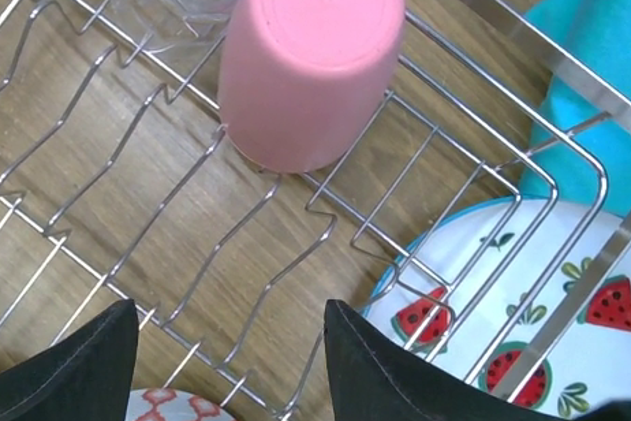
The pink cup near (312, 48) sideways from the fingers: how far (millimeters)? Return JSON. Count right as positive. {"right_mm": 27}
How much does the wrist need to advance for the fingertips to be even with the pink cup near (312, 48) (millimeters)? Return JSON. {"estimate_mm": 82}
